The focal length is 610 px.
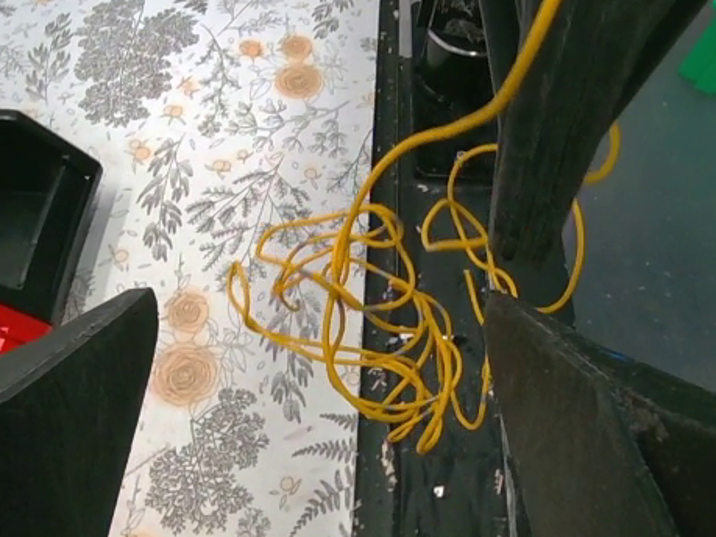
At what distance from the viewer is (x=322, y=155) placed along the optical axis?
46.6cm

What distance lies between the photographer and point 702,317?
0.427 meters

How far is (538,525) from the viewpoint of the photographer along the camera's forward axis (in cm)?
11.6

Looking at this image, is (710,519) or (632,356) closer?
(710,519)

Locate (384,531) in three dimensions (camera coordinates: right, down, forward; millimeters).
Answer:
(14, 147, 353)

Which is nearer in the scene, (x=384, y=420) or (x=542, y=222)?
(x=542, y=222)

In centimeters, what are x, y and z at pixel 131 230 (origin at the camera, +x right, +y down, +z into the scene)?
(-15.9, -2.7, 42.0)

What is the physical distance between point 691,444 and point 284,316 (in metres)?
0.342

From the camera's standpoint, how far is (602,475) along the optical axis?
0.295 feet

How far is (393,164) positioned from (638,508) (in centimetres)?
41.0

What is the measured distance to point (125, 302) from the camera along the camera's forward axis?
129 millimetres

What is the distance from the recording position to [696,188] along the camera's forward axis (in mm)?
480

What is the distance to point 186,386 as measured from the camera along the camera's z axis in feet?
1.224

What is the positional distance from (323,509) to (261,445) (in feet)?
0.165

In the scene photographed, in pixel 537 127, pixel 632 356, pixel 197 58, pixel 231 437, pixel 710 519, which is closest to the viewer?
pixel 710 519

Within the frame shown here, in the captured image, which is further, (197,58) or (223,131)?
(197,58)

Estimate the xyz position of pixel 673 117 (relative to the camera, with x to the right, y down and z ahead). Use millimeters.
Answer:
(263, -126, 514)

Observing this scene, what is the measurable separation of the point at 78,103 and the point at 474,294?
0.341m

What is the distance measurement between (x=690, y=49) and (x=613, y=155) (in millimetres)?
178

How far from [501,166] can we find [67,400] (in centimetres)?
8.3

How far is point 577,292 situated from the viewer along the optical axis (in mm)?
427

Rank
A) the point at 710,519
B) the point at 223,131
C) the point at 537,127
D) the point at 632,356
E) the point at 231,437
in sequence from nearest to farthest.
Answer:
the point at 710,519, the point at 537,127, the point at 231,437, the point at 632,356, the point at 223,131

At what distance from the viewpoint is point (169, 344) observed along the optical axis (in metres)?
0.385
